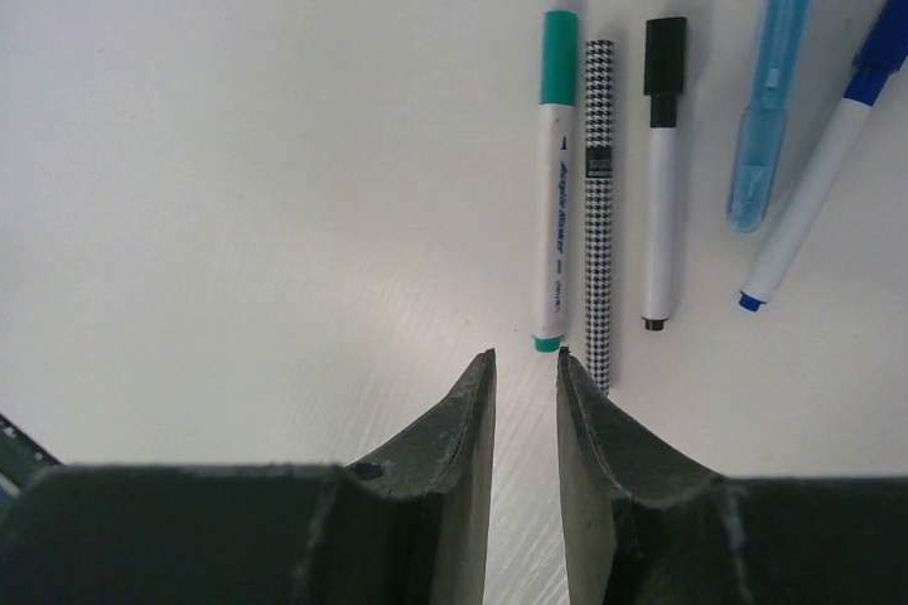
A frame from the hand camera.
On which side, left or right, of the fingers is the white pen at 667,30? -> Right.
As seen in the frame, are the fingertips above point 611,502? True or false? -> True.
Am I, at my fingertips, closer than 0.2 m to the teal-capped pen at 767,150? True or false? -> True.
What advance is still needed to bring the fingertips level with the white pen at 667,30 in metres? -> ~0.093 m.
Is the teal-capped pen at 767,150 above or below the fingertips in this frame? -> Above.
